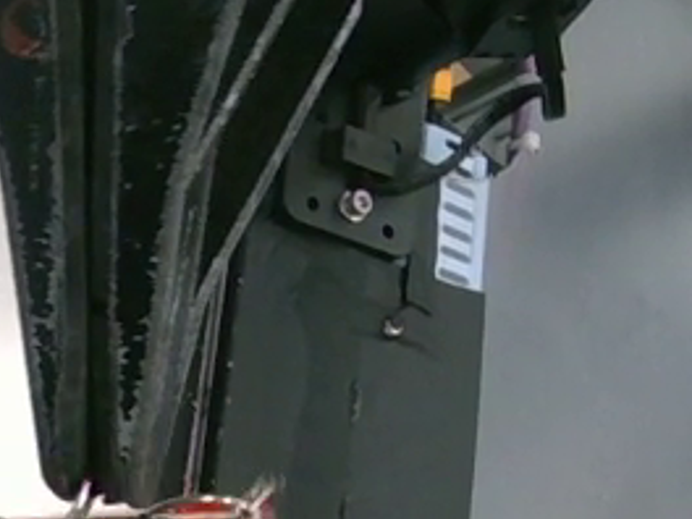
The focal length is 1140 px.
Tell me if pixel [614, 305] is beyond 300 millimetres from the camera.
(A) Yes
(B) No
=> A
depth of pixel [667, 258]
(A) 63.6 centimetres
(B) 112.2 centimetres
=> A
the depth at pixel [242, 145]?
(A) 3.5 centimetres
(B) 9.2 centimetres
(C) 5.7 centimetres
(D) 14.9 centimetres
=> D
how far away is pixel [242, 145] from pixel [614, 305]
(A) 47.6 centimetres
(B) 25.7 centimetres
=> A
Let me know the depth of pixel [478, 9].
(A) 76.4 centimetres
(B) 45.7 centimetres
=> B
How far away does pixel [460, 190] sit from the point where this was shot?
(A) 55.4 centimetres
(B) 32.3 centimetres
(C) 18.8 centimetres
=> A
